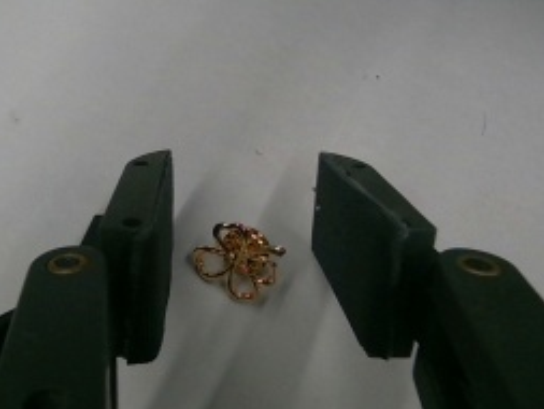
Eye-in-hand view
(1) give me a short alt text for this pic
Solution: gold wire trinket between two gripper jaws
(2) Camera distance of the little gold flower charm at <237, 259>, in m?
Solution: 0.11m
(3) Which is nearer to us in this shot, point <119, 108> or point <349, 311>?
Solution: point <349, 311>
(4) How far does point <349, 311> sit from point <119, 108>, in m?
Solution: 0.08m
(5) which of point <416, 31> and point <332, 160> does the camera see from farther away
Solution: point <416, 31>
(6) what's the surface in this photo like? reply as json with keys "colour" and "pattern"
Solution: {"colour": "light grey", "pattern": "plain"}
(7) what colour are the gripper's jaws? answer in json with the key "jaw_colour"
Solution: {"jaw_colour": "black"}
